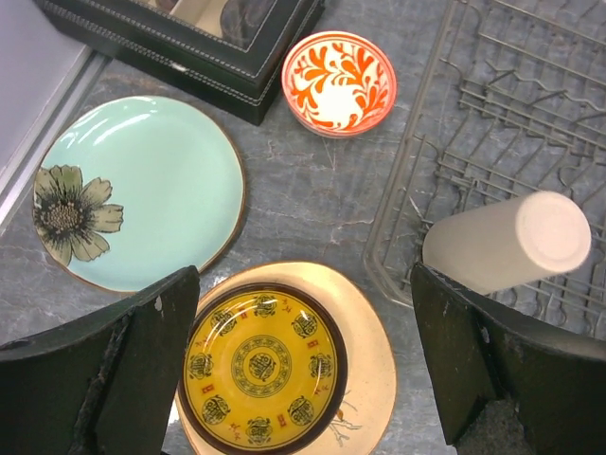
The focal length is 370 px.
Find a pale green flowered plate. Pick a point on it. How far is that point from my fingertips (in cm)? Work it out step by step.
Where the fingertips would meet: at (304, 275), depth ≈ 14.9 cm
Pale green flowered plate: at (139, 185), depth ≈ 37.3 cm
Ahead = object depth − fingertip depth = 37.3 − 14.9 = 22.4 cm
Right of the fingertips ≈ -16.9 cm
Down from the fingertips ≈ -6.3 cm
Distance = √(ahead² + right² + down²) = √(22.4² + (-16.9)² + (-6.3)²) = 28.8 cm
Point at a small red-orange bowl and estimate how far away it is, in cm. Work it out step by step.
Position in the image: (339, 82)
Opposite edges: (282, 84), (396, 84)
Apparent size = 396 − 282 = 114 px
Actual size ≈ 11.4 cm
Distance = focal length × actual size / apparent size = 370 × 11.4 / 114 = 37.0 cm
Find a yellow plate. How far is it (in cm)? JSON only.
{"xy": [261, 388], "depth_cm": 33.7}
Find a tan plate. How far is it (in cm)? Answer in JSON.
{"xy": [354, 431], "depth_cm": 33.5}
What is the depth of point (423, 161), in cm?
42.1
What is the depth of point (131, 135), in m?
0.378
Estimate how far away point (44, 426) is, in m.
0.065
